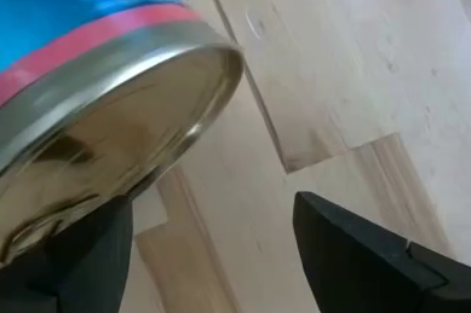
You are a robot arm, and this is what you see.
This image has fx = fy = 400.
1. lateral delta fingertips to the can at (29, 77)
Left: 3.3 cm
